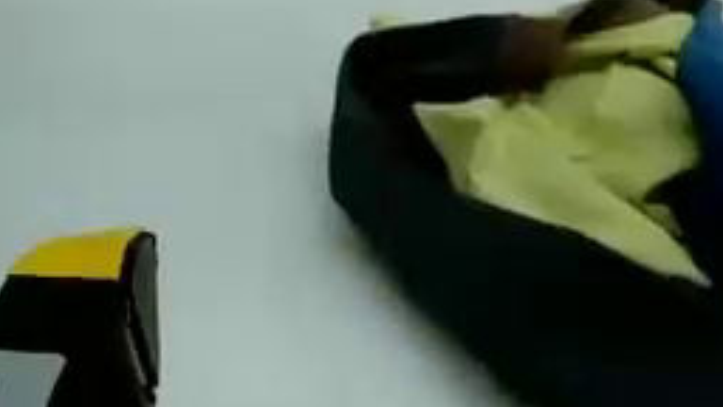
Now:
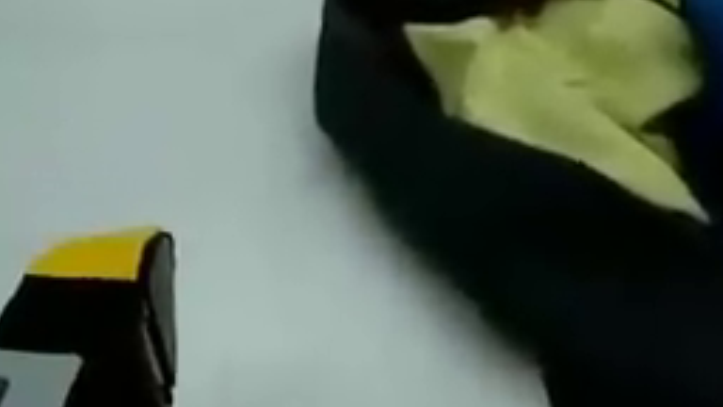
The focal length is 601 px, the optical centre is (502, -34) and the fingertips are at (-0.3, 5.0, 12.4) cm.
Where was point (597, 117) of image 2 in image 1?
[600, 190]
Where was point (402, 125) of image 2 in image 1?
[413, 202]
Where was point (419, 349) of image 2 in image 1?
out of view
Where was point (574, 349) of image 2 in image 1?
out of view
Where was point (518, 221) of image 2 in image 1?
[523, 291]
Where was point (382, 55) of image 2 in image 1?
[392, 133]
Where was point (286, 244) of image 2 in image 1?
[299, 311]
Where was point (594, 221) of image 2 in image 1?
[598, 289]
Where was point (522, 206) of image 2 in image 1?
[527, 276]
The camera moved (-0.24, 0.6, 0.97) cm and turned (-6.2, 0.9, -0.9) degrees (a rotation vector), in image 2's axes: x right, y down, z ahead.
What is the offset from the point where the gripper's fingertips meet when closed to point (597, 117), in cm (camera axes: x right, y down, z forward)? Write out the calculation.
In image 1: (600, 190)
Lens distortion: too large to triangulate
Depth by eye ~ 19.5 cm
Right of the camera ~ 3.2 cm
Down from the camera ~ 5.1 cm
From the fingertips = (right, down, depth) - fingertips = (3.2, 5.1, 19.5) - (-0.3, 5.0, 12.4) = (3.5, 0.1, 7.1) cm
Would closing now pinch that exact spot? no
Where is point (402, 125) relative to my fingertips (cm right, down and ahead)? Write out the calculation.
In image 1: (413, 202)
Lens distortion: too large to triangulate
Depth by eye ~ 17.8 cm
Right of the camera ~ -3.1 cm
Down from the camera ~ 4.9 cm
From the fingertips = (right, down, depth) - fingertips = (-3.1, 4.9, 17.8) - (-0.3, 5.0, 12.4) = (-2.8, -0.1, 5.4) cm
Would closing now pinch that exact spot? no
